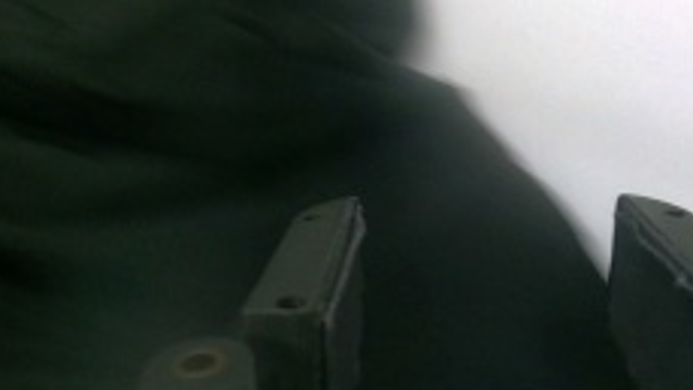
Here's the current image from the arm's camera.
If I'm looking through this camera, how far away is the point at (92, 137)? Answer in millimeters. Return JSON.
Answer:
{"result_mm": 195}
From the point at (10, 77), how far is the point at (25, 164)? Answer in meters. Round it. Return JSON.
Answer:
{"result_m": 0.03}
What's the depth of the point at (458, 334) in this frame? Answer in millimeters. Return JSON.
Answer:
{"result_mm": 145}
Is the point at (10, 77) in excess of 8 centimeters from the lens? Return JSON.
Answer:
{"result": true}
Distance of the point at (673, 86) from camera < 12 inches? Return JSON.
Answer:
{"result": true}
